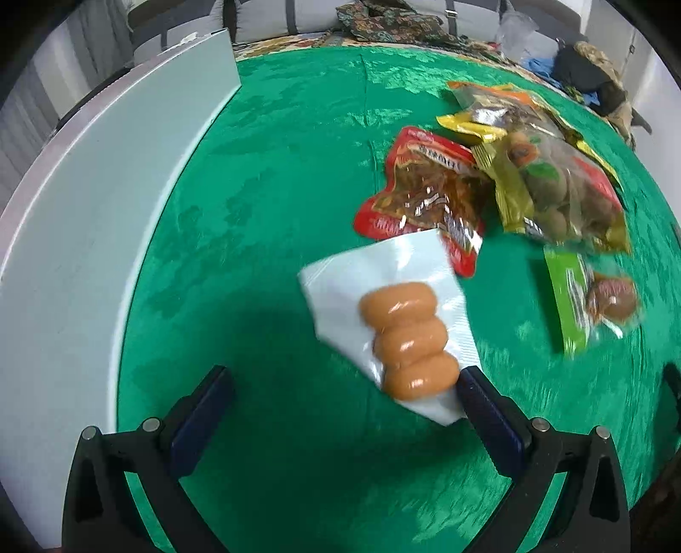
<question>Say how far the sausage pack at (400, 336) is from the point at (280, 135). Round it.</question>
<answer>20 cm.</answer>
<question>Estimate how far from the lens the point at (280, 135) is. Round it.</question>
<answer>20 cm.</answer>
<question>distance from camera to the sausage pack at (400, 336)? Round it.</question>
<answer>10 cm.</answer>
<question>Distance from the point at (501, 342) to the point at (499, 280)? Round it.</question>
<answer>4 cm.</answer>
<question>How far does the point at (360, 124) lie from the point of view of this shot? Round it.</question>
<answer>20 cm.</answer>
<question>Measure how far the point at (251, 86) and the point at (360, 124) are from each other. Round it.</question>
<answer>20 cm.</answer>
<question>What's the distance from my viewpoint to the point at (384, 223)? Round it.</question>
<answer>15 cm.</answer>
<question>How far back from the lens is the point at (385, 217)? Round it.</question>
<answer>15 cm.</answer>
